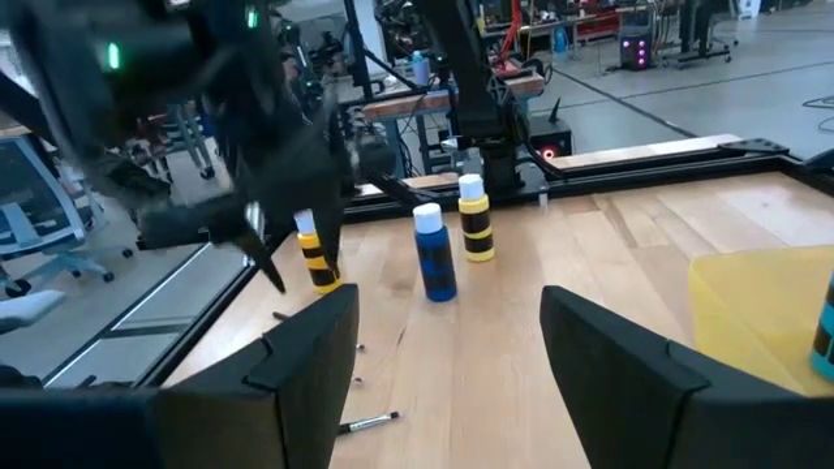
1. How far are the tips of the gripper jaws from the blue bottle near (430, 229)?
30.1 centimetres
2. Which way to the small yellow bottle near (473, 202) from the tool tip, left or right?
right
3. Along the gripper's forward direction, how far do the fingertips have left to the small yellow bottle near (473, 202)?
35.5 centimetres
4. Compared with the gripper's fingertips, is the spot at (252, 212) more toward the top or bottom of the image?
top
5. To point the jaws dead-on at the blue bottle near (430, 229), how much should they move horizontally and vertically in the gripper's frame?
0.4 centimetres to the right; 8.7 centimetres down
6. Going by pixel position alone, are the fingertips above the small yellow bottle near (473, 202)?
no
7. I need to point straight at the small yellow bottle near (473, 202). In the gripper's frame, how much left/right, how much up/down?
5.3 centimetres to the right; 8.0 centimetres down
